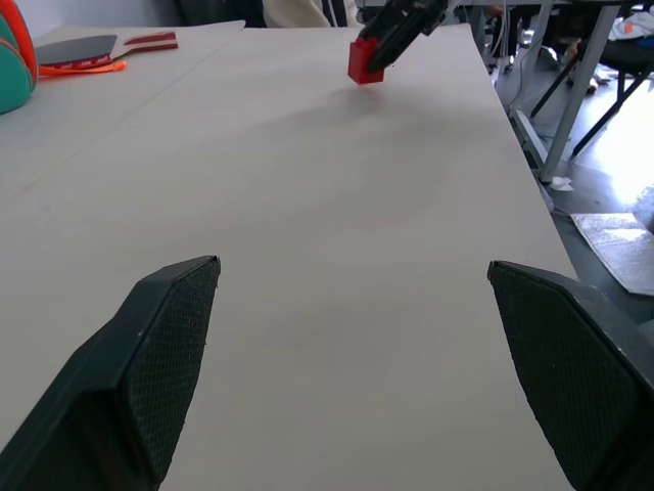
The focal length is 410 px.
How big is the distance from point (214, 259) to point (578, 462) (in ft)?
0.279

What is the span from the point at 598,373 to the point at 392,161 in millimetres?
295

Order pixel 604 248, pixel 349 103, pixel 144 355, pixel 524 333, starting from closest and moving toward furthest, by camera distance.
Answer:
pixel 144 355, pixel 524 333, pixel 349 103, pixel 604 248

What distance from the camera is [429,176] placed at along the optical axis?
32.0cm

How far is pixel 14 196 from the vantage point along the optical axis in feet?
1.117

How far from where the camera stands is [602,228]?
4.125 feet

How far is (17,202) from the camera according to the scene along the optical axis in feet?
1.095

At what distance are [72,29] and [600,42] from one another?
134.9 cm

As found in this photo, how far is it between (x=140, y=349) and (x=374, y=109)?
0.405 meters

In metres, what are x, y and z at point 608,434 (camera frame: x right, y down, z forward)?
(0.043, 0.029, 0.061)

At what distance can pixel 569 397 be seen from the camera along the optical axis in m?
0.069

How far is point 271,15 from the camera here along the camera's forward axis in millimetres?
865

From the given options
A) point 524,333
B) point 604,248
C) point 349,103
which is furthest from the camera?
point 604,248

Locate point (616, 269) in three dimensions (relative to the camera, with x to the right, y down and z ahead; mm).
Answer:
(821, 65, 1118)

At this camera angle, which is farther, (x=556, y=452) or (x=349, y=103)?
(x=349, y=103)

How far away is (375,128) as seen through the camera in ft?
1.284

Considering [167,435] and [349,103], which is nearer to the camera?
[167,435]

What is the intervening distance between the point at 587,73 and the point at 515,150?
1159mm

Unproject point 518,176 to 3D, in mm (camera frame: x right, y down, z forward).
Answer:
(152, -55, 315)

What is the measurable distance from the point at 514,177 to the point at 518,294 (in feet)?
0.858

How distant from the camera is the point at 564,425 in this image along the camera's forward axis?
7.0 cm

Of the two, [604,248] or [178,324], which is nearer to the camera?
[178,324]

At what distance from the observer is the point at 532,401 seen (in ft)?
0.269
